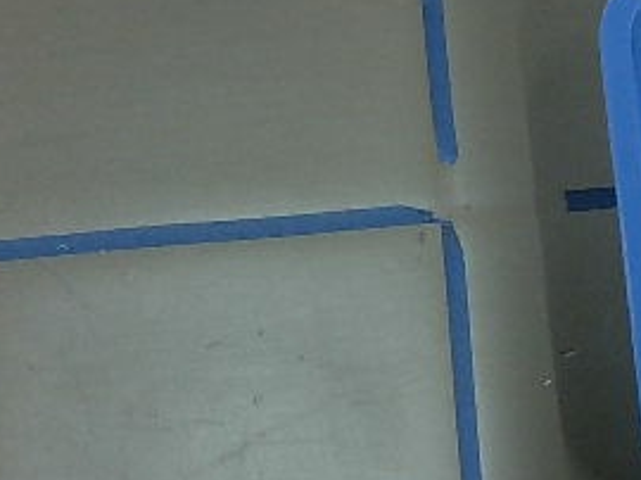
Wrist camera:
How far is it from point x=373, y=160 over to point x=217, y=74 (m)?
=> 0.086 metres
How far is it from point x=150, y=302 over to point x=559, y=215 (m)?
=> 0.203 metres
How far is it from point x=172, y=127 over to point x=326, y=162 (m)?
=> 0.077 metres
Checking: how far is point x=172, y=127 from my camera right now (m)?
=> 0.551 metres
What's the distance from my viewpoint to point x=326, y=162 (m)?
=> 0.541 metres
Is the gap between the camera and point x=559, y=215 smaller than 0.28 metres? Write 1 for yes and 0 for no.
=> 0
